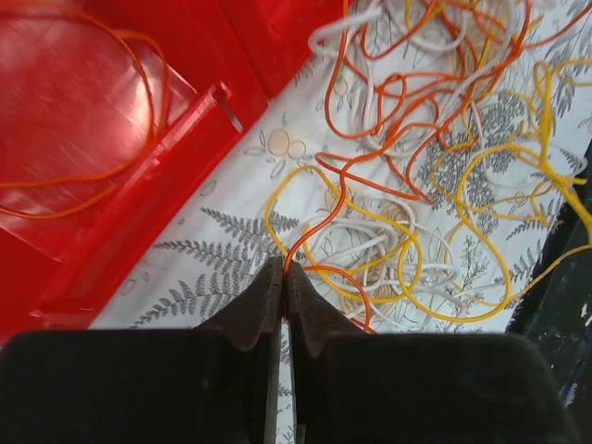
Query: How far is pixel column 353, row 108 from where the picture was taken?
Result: That's 18.7 cm.
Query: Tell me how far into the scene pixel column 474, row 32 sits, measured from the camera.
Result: About 20.0 cm.
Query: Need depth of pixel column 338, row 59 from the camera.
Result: Depth: 17.9 cm.
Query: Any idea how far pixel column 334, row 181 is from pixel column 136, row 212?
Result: roughly 10.2 cm
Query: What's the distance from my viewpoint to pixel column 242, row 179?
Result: It's 17.7 cm away.
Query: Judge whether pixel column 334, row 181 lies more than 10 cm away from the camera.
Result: yes
